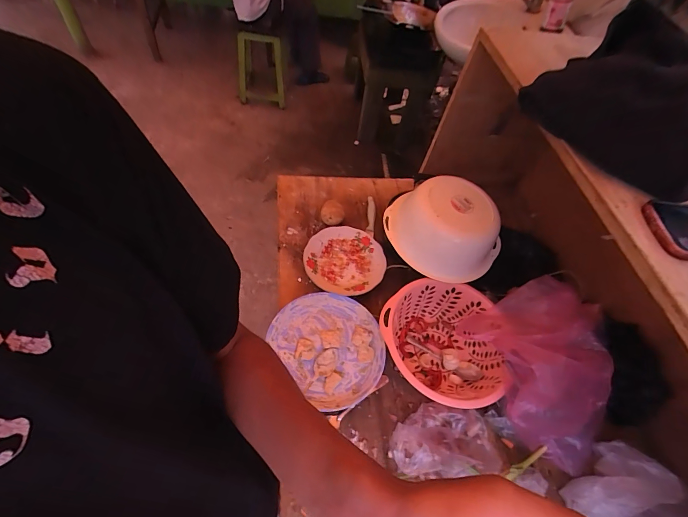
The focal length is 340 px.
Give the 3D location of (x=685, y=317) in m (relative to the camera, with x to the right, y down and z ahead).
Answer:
(0.331, 0.058, 0.329)

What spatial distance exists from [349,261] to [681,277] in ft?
1.797

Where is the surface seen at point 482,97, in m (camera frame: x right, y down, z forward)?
(0.301, -0.348, 0.736)

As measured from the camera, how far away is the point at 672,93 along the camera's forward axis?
37.8cm

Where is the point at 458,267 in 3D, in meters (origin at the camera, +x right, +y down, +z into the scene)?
(0.228, 0.019, 0.673)

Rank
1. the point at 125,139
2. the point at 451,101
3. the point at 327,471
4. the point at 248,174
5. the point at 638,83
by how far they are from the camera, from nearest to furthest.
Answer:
1. the point at 327,471
2. the point at 125,139
3. the point at 638,83
4. the point at 451,101
5. the point at 248,174

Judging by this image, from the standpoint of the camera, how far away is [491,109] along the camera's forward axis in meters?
0.760

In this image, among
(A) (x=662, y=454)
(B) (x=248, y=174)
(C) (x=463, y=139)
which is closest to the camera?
(A) (x=662, y=454)

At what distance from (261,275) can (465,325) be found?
1127 millimetres

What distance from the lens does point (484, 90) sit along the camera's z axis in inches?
28.12

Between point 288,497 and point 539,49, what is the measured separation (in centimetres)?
91.8

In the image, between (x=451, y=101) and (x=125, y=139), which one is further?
(x=451, y=101)

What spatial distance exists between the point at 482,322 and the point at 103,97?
2.135 ft

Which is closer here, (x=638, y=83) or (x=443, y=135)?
(x=638, y=83)

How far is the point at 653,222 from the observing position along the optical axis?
38.9 cm

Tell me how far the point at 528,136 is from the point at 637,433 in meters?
0.640

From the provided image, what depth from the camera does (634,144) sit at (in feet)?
1.331

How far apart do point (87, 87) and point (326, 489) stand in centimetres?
25.9

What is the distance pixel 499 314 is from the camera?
0.652 metres

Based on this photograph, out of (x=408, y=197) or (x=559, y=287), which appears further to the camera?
(x=408, y=197)

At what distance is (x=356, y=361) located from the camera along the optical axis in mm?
660

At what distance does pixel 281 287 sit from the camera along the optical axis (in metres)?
0.733

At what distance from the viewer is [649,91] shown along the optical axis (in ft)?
1.296
